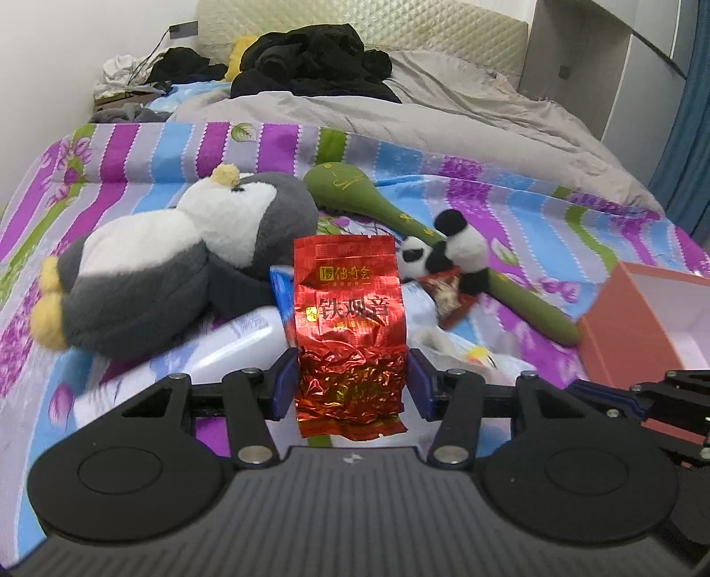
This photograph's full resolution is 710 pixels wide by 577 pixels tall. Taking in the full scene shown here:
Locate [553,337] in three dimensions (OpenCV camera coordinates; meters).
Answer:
(0.236, 0.068, 0.341)

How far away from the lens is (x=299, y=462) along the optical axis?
0.185 feet

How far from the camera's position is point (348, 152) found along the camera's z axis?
0.540 m

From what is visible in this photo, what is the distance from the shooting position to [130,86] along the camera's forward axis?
107.0 centimetres

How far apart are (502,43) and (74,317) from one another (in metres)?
2.113

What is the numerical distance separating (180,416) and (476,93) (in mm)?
1065

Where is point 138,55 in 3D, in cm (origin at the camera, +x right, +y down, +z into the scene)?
(-124.0, -129.1, 126.9)

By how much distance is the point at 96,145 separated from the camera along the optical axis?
0.473 m

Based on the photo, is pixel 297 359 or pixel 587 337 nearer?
pixel 297 359

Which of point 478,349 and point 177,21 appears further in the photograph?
point 177,21

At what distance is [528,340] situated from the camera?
0.343 metres

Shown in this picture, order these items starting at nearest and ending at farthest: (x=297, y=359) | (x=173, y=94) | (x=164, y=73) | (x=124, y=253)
1. (x=297, y=359)
2. (x=124, y=253)
3. (x=173, y=94)
4. (x=164, y=73)

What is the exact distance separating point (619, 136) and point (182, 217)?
221.0 centimetres

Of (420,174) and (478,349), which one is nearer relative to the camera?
(478,349)

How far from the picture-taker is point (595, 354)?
11.81 inches

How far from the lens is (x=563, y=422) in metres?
0.062

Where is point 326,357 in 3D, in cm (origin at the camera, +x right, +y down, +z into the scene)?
(-1.3, 3.4, 14.5)

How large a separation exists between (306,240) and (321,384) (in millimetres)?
70

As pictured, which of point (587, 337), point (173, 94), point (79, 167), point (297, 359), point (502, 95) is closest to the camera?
point (297, 359)

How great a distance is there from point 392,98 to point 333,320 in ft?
2.691

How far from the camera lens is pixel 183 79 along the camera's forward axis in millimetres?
1208

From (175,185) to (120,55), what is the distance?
156.6 centimetres

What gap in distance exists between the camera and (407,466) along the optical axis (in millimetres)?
55
